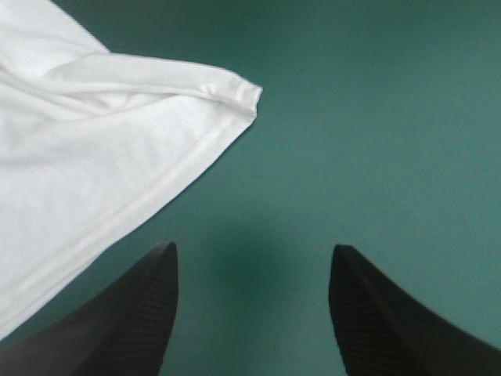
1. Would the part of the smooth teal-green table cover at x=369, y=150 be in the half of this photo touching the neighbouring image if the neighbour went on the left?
no
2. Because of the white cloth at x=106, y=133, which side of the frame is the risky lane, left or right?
left
